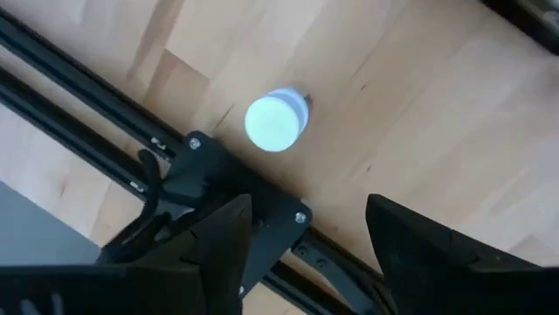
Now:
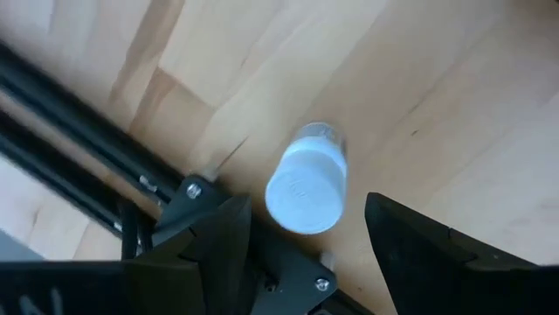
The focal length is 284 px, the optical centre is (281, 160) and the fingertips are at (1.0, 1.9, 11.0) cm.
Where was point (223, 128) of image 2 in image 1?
[216, 96]
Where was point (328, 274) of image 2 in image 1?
[306, 210]
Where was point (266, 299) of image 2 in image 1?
[257, 235]
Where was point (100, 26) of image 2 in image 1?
[119, 20]
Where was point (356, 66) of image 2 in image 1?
[312, 40]
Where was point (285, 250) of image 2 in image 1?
[271, 193]
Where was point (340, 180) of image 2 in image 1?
[300, 114]
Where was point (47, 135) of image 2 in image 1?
[79, 110]
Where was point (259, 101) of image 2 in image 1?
[242, 73]
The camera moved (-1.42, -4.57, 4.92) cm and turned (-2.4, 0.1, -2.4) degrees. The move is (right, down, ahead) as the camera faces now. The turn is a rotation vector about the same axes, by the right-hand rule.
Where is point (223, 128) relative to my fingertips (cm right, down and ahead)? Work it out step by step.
In image 1: (216, 96)
Lens distortion: small
With the camera's turn undone = (216, 96) rotated by (2.4, -0.1, 2.4) degrees = (218, 81)
Parallax in y = 81 - 128 = -47 px
Pixels from centre = 81 - 160 = -79 px
Depth = (focal length × move down - pixels from centre × move ahead) / parallax = (284 × (-4.57) - (-79) × 4.92) / (-47) = (-1297.88 - (-388.68)) / (-47) = -909.2 / (-47) = 19.3 cm
Right of the camera = (x - centre x) × depth / focal length = (223 - 281) × 19.3 / 284 = -3.9 cm
Down from the camera = (y - centre y) × depth / focal length = (128 - 160) × 19.3 / 284 = -2.2 cm
From the fingertips = (right, down, depth) - fingertips = (-3.9, -2.2, 19.3) - (1.0, 1.9, 11.0) = (-4.9, -4.1, 8.3) cm
Would the fingertips close on that exact spot? no
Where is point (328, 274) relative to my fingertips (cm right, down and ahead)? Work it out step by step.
In image 1: (306, 210)
Lens distortion: small
With the camera's turn undone = (306, 210) rotated by (2.4, -0.1, 2.4) degrees = (303, 199)
Parallax in y = 199 - 274 = -75 px
Pixels from centre = 199 - 160 = 39 px
Depth = (focal length × move down - pixels from centre × move ahead) / parallax = (284 × (-4.57) - 39 × 4.92) / (-75) = (-1297.88 - 191.88) / (-75) = -1489.76 / (-75) = 19.9 cm
Right of the camera = (x - centre x) × depth / focal length = (328 - 281) × 19.9 / 284 = 3.3 cm
Down from the camera = (y - centre y) × depth / focal length = (274 - 160) × 19.9 / 284 = 8.0 cm
From the fingertips = (right, down, depth) - fingertips = (3.3, 8.0, 19.9) - (1.0, 1.9, 11.0) = (2.3, 6.1, 8.9) cm
Would the fingertips close on that exact spot? no
